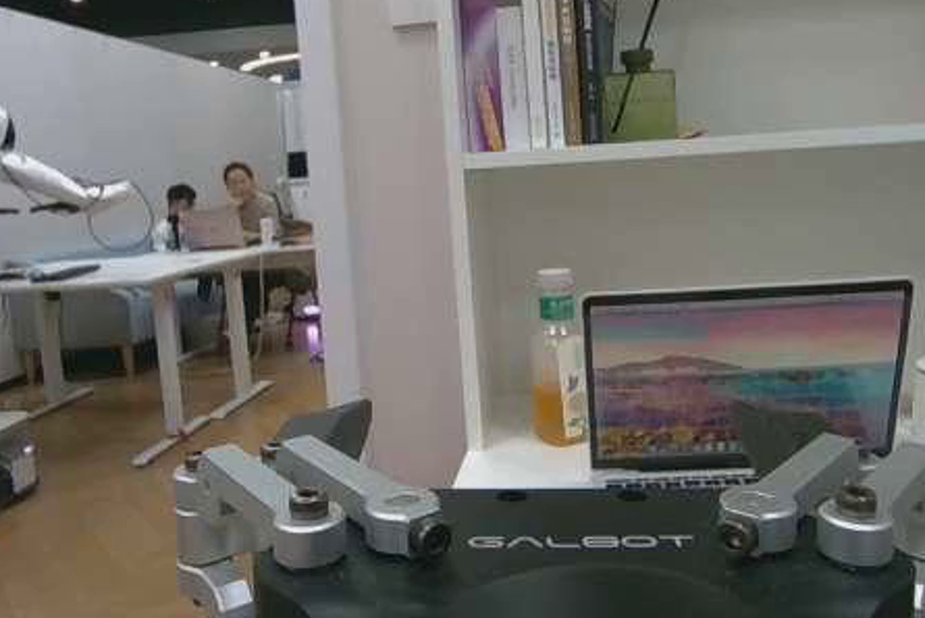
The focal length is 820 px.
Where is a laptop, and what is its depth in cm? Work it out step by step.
Position in the image: (743, 375)
Edge pixels: (590, 387), (903, 371)
Size in the image = √((903 - 590)² + (387 - 371)²) = 313 px
Real size ≈ 29.7 cm
Distance from the camera = focal length · real size / size in the image = 820 · 29.7 / 313 = 77.8 cm
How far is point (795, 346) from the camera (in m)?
0.76
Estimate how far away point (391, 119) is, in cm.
117.9
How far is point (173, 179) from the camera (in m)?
6.05
